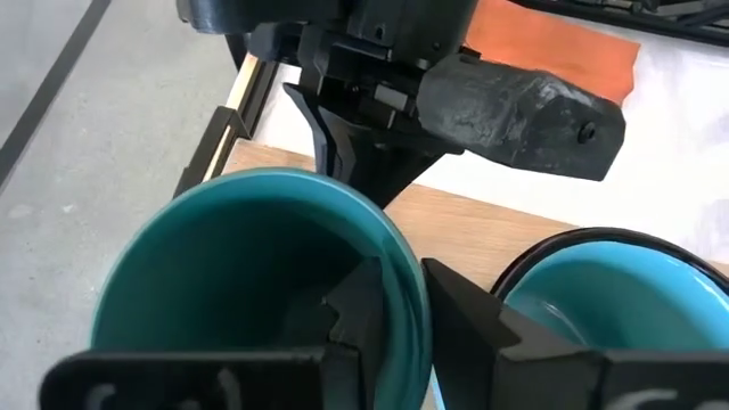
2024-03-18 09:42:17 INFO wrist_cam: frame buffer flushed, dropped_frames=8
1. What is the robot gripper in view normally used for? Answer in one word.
Grasping
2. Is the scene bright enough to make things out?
Yes, the scene is well lit and things are easy to make out.
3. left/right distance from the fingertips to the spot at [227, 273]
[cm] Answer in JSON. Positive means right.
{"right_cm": -6.1}
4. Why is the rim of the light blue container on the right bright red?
The rim of that light blue container is black, not red.
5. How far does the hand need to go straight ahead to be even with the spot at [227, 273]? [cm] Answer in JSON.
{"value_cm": 1.9}
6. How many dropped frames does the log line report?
8 dropped frames
